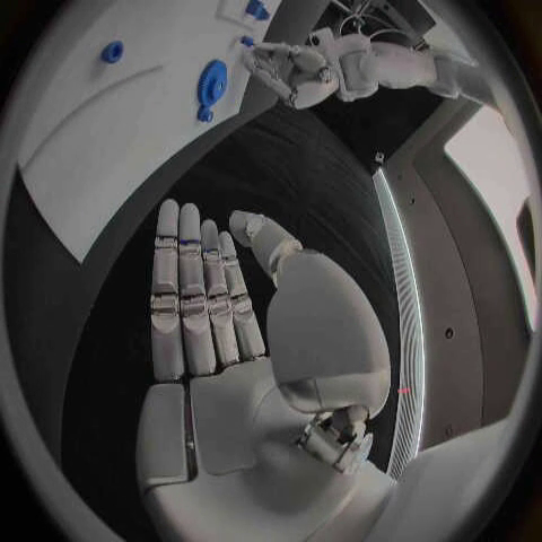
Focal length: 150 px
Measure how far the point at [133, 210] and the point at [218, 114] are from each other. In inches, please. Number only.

8.1

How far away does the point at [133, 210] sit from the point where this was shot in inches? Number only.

6.0

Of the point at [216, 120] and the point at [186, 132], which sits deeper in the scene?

point at [216, 120]

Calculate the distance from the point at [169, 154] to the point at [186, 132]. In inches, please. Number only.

1.5

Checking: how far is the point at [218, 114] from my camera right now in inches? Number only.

8.7

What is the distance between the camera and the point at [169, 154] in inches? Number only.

6.6

